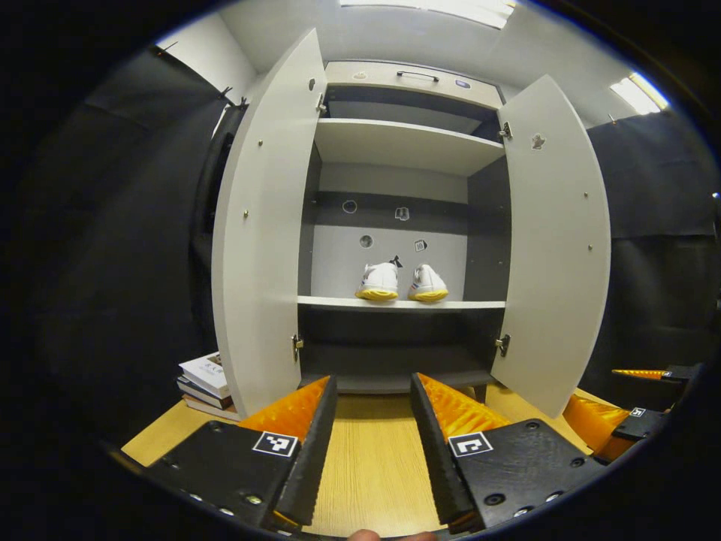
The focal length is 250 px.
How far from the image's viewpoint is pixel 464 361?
1.737 feet

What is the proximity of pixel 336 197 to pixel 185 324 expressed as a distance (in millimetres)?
772

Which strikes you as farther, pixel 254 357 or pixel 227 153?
pixel 227 153

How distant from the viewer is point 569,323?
27.2cm

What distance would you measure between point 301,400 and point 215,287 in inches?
5.83

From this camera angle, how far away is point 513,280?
1.462ft

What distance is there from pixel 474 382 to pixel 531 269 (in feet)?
1.01

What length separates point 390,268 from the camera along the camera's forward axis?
445 millimetres

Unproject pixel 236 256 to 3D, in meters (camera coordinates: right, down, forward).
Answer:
(-0.128, -0.016, 0.225)

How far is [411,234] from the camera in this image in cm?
67.5

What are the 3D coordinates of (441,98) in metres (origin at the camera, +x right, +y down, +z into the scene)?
(0.189, -0.497, 0.431)

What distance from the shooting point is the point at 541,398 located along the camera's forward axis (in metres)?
0.28

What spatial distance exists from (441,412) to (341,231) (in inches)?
24.56

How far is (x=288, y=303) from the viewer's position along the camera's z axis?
0.40m

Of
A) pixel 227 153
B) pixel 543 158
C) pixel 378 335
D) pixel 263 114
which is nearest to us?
pixel 263 114

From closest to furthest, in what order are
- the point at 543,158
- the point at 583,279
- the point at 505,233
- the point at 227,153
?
the point at 583,279
the point at 543,158
the point at 505,233
the point at 227,153

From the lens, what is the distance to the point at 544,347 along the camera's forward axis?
324 millimetres

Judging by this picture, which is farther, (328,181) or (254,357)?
(328,181)

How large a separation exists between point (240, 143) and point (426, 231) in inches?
22.80

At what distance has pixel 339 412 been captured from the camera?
1.423 ft

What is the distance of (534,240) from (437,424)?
1.511 ft

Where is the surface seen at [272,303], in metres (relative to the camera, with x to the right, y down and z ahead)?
(-0.129, 0.055, 0.331)

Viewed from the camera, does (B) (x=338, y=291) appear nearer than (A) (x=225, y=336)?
No
